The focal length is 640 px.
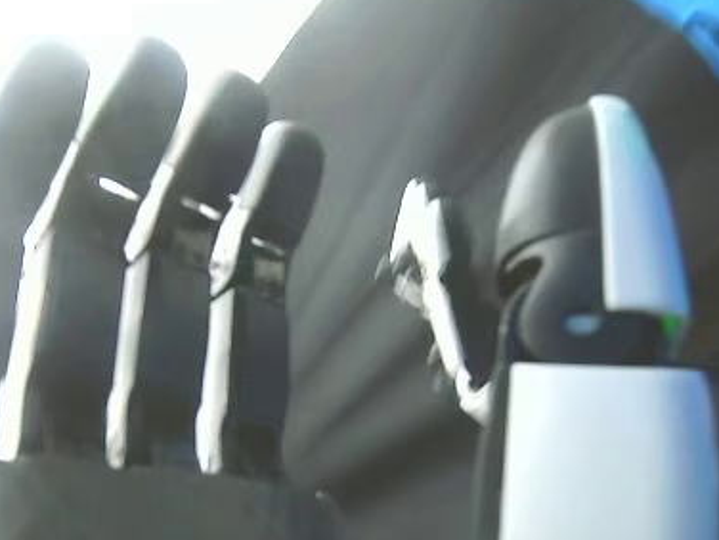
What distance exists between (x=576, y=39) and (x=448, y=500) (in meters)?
0.517

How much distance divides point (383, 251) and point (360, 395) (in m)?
0.180

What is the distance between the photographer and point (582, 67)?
722 mm

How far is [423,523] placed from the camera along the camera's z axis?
2.480 ft

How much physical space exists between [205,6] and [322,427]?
1.738ft

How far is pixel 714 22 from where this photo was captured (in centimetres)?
35.7

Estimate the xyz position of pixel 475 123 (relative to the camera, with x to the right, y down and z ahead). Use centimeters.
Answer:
(12.3, -15.4, 73.9)

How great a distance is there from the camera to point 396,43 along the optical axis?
70.5 centimetres

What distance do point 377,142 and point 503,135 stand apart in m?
0.136

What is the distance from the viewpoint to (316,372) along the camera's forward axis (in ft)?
2.705

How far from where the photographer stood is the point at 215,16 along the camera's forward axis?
18.58 inches

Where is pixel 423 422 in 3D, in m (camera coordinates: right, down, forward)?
(0.077, 0.183, 0.758)

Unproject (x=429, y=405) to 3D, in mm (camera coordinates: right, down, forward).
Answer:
(83, 160, 754)

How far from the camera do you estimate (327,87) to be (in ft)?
2.327

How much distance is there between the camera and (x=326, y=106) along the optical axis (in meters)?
0.721

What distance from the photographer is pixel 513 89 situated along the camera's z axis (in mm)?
728
